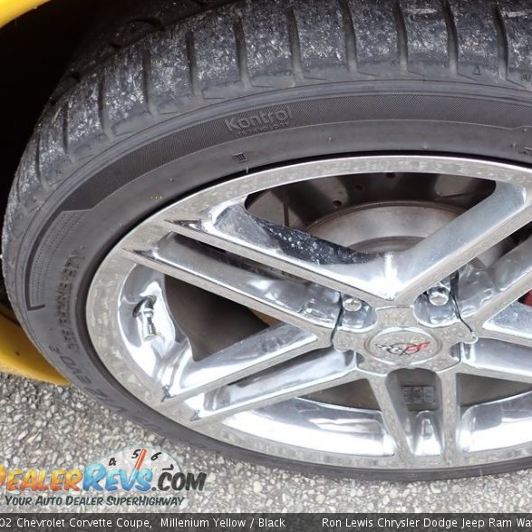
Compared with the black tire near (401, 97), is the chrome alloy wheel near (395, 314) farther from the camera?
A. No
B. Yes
B.
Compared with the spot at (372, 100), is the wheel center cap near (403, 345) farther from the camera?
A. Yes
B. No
A.
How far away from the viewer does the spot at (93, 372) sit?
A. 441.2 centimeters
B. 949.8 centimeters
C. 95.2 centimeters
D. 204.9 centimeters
C.
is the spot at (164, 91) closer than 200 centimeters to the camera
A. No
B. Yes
B.
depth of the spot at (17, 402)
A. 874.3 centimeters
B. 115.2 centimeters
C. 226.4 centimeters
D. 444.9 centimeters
B.
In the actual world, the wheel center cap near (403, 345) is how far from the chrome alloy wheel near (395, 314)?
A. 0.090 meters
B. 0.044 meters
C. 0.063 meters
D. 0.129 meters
B.
